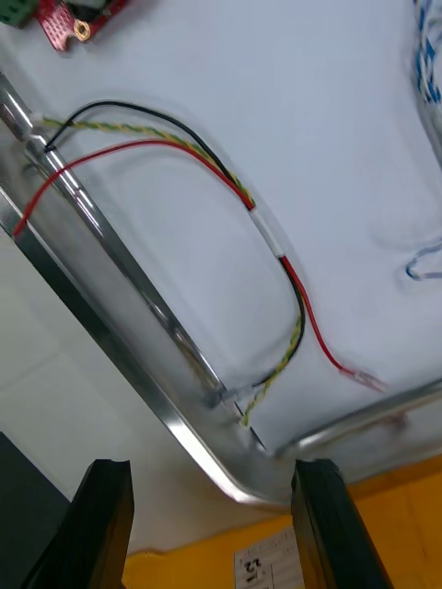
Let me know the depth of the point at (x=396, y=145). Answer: About 13.8 cm.
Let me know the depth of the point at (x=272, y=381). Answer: About 18.5 cm.
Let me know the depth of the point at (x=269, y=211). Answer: About 15.4 cm.
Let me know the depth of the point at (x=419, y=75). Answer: About 12.9 cm.
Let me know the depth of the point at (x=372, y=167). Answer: About 14.2 cm.
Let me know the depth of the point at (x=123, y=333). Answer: About 15.6 cm.
